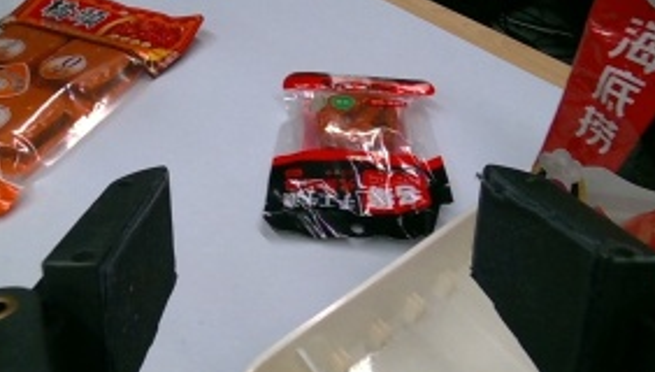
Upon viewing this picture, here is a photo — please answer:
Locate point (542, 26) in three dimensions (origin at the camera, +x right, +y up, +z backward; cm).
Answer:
(79.4, 59.4, -192.9)

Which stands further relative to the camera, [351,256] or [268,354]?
[351,256]

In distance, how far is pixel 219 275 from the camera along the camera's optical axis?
285 millimetres

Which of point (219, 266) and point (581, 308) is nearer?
point (581, 308)

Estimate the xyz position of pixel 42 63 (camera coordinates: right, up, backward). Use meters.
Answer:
(-0.230, 0.099, -0.385)

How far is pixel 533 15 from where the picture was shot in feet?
6.544

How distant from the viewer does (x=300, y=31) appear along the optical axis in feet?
1.585

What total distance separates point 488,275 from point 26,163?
12.90 inches

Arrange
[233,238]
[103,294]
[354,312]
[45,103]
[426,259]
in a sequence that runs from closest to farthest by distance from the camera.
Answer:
[103,294] → [354,312] → [426,259] → [233,238] → [45,103]

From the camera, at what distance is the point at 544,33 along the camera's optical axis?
74.54 inches

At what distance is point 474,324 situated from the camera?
0.275 metres

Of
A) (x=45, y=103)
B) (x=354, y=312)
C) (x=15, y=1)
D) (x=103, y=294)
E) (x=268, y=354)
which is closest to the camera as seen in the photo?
(x=103, y=294)

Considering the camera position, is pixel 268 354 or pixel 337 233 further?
pixel 337 233

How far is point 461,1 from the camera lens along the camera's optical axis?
5.648 ft

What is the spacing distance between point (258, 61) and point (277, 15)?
8.8 centimetres

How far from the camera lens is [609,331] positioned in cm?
7.3

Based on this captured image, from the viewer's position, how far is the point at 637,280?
0.071 m

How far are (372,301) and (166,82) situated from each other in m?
0.273

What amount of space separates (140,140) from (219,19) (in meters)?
0.190

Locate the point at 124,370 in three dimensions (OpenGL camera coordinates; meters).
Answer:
(-0.030, -0.027, -0.072)

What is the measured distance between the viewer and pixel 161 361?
0.248m

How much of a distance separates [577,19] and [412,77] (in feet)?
5.406

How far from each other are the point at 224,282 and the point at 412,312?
10.3 cm
